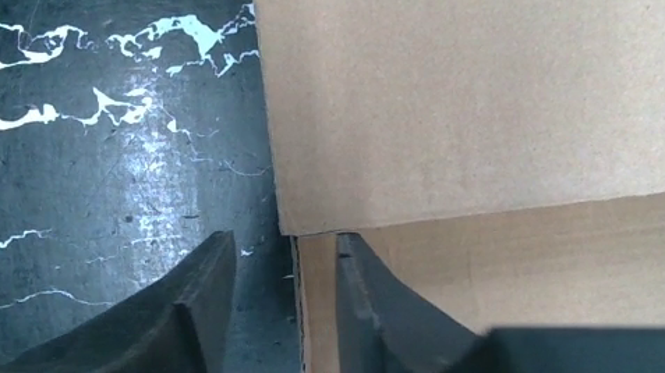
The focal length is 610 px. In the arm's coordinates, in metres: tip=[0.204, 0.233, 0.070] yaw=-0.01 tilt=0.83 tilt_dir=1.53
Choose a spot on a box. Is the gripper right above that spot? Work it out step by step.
Box: at (580, 27)
Going straight down, the gripper lands at: (281, 218)
Offset right in the picture: about 0.068 m
Offset up in the picture: about 0.051 m
Picture right, in the arm's axes = (cos(yaw), sin(yaw)) = (cos(-0.01), sin(-0.01)) = (1.000, -0.010)
Picture up, in the arm's axes = (-sin(yaw), cos(yaw)) = (0.010, 1.000)
Move = offset right * picture right + offset up * picture up = 0.068 * (1.000, -0.010) + 0.051 * (0.010, 1.000) = (0.069, 0.050) m
Goal = tip + move = (0.204, 0.233) + (0.069, 0.050) = (0.273, 0.283) m
Length of the move = sqrt(0.069^2 + 0.050^2) = 0.085 m
Lined up (within 0.02 m)? 0.085 >= 0.02, so no
